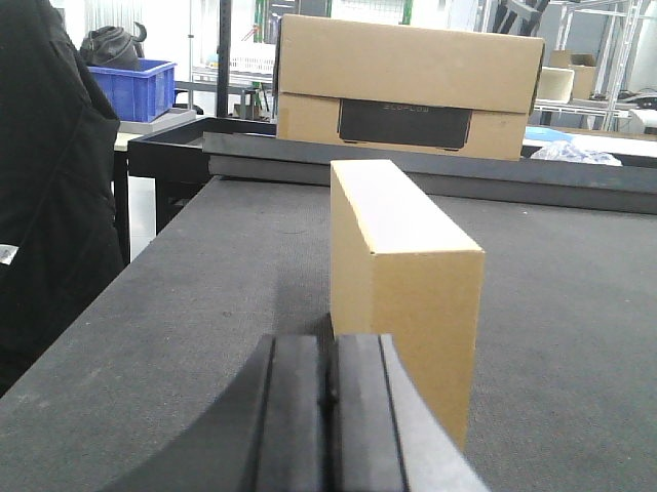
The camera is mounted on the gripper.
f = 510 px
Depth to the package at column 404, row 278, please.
24.8 centimetres
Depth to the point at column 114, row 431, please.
32.4 centimetres
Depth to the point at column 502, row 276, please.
62.4 centimetres
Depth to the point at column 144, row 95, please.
159.2 centimetres
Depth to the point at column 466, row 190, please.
97.0 centimetres
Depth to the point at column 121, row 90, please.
157.5 centimetres
